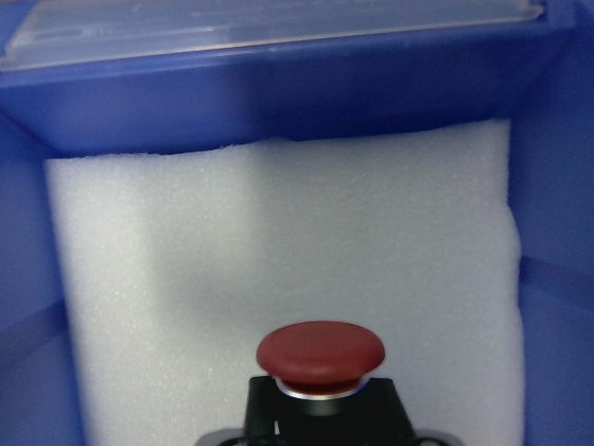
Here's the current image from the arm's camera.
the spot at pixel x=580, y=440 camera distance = 15.9cm
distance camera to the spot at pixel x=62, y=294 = 18.2cm
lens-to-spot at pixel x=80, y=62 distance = 14.1cm
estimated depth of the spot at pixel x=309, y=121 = 17.5cm
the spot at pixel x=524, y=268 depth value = 18.3cm
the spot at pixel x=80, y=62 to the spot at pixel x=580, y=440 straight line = 19.4cm
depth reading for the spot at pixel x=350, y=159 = 18.3cm
